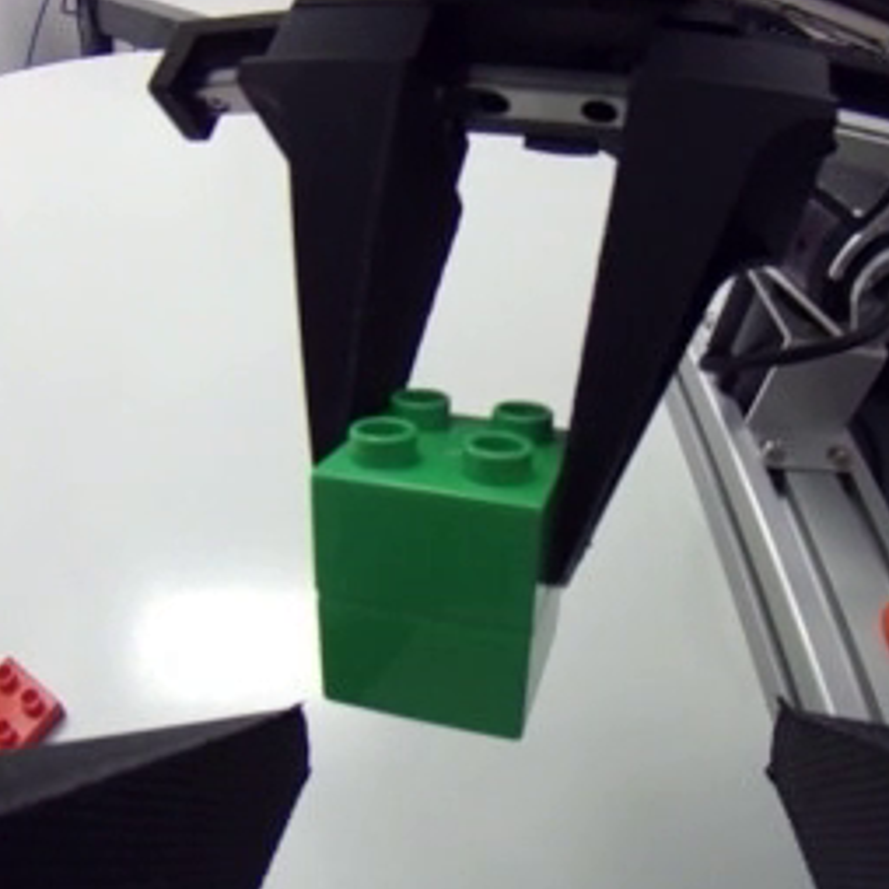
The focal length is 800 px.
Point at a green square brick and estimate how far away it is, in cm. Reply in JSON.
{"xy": [435, 488], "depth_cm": 9.7}
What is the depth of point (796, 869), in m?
0.268
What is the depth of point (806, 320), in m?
0.333
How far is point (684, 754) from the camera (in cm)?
29.3
